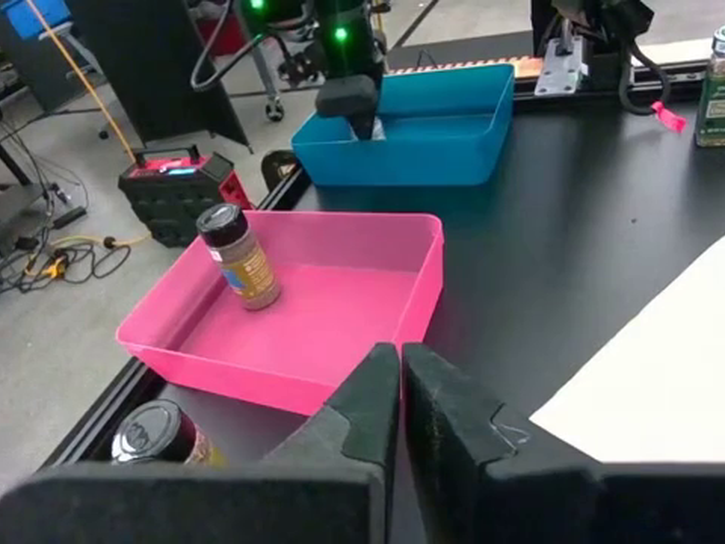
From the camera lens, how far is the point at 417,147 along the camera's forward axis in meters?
0.547

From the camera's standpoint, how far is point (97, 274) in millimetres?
2284

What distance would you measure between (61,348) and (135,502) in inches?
88.44

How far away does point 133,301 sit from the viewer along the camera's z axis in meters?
2.036

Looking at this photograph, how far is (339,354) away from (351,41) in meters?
0.323

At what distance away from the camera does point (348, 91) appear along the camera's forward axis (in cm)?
49.2

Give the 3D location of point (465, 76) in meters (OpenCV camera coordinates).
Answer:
(0.136, -0.258, 0.649)

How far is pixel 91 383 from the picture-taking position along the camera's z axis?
172.7 centimetres

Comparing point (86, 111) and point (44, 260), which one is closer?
point (44, 260)

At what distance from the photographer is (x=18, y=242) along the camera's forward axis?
8.886 ft

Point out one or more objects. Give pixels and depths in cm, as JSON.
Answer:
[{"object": "pink tray", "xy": [319, 302], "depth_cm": 47.9}]

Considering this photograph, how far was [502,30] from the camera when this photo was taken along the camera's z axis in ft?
9.905

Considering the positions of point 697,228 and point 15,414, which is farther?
point 15,414

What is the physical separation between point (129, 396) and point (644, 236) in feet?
1.586

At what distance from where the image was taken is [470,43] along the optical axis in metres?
2.945

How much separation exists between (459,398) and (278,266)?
474mm

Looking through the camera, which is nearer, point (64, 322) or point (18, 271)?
point (64, 322)

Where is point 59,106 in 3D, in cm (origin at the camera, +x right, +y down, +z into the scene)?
(-257.4, -140.5, 409.2)
